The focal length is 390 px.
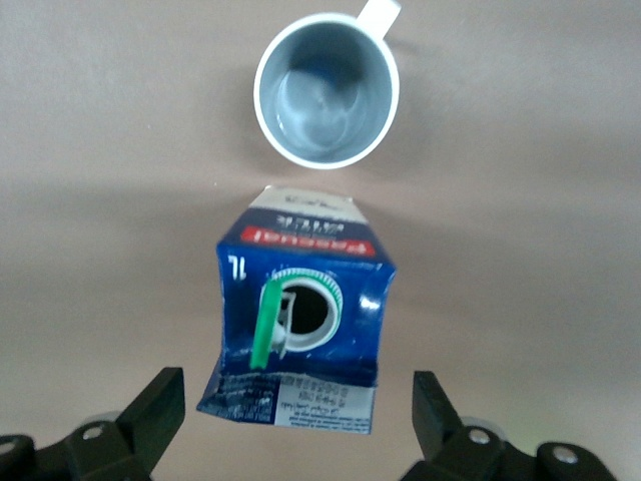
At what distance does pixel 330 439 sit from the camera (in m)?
0.403

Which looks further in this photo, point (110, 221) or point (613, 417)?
point (613, 417)

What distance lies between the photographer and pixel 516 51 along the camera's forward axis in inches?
11.76

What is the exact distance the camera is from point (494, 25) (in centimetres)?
29.3

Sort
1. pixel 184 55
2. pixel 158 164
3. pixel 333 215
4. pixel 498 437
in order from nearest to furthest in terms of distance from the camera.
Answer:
1. pixel 498 437
2. pixel 333 215
3. pixel 184 55
4. pixel 158 164

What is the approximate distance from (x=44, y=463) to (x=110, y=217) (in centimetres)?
26.8

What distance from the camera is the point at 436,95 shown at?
0.307 metres

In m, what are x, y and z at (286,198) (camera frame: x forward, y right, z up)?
(0.279, -0.026, 0.033)

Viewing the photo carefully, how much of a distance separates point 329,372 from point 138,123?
0.839 feet

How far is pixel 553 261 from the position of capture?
35.0 centimetres

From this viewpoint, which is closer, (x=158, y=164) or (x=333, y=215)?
(x=333, y=215)

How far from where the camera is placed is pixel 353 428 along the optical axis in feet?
0.550

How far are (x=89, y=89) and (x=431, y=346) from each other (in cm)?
36.7

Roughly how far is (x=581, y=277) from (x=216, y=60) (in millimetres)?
367

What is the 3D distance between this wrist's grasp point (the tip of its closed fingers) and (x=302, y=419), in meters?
0.013

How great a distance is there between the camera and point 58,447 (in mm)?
105

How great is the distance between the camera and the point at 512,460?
10.2 centimetres

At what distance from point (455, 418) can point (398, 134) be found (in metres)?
0.244

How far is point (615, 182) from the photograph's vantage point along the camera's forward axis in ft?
1.083

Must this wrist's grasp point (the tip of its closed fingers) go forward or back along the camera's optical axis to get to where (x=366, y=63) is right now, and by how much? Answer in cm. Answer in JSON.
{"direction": "forward", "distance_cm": 8.7}

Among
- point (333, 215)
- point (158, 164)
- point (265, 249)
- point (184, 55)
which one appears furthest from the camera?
point (158, 164)

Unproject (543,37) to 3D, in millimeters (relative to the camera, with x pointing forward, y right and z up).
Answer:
(296, 169, 160)

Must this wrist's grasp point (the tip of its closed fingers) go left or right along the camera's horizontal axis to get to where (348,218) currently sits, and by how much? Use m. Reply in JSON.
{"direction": "right", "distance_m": 0.026}

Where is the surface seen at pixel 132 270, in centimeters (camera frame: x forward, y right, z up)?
(34.4, -17.0, -2.2)

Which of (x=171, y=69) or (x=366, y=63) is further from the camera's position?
(x=171, y=69)

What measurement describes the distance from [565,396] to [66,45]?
54.7 cm

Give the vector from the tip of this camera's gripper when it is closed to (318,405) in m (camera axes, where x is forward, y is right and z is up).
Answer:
(0.003, 0.008, -0.007)
